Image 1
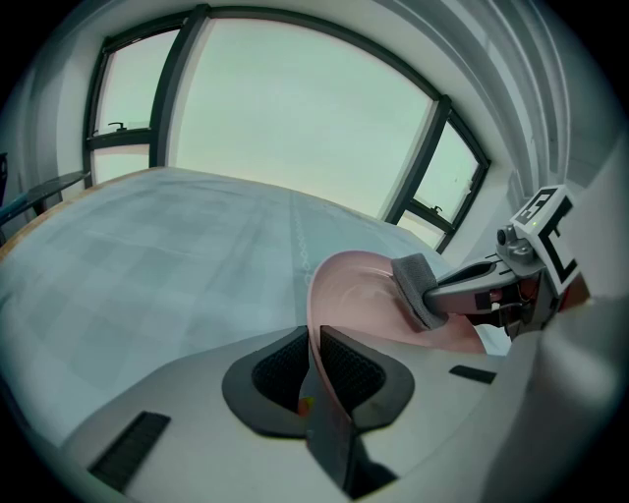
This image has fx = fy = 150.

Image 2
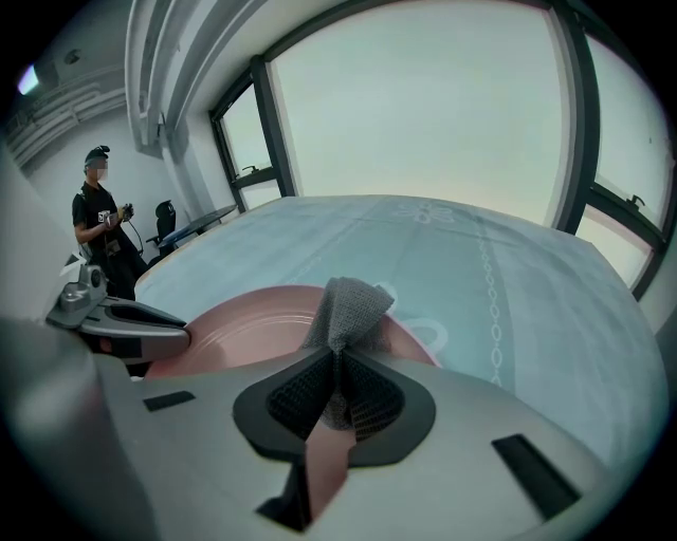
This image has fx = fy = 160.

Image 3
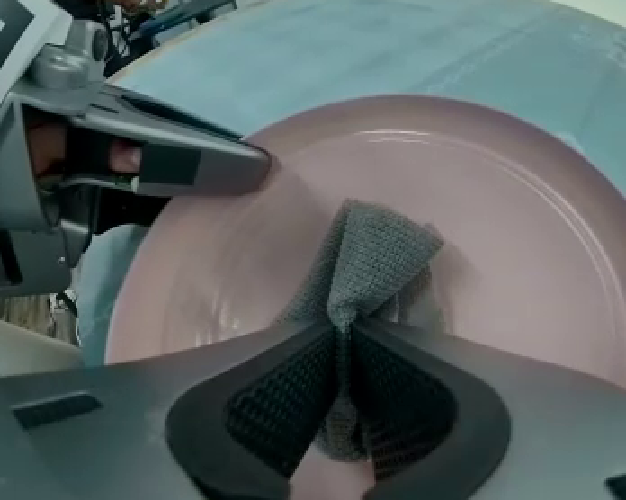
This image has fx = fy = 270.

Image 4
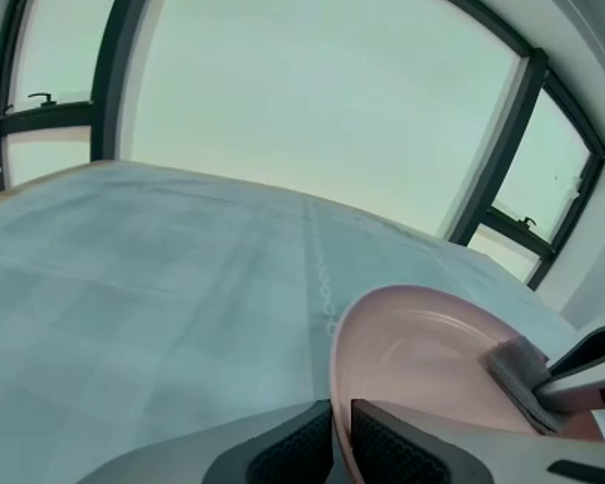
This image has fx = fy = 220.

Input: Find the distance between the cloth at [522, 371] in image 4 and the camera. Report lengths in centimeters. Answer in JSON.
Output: {"value_cm": 10.9}
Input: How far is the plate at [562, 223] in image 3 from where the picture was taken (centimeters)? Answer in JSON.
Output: {"value_cm": 10.8}
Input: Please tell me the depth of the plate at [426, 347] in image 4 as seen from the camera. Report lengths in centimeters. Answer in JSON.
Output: {"value_cm": 15.4}
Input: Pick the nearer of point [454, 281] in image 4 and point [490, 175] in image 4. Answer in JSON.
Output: {"value": "point [454, 281] in image 4"}
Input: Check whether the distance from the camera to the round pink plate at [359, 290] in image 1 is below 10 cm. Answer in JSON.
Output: {"value": false}
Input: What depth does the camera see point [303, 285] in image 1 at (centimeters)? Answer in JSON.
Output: {"value_cm": 17.0}
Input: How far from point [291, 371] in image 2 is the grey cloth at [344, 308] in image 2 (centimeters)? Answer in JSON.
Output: {"value_cm": 5.1}
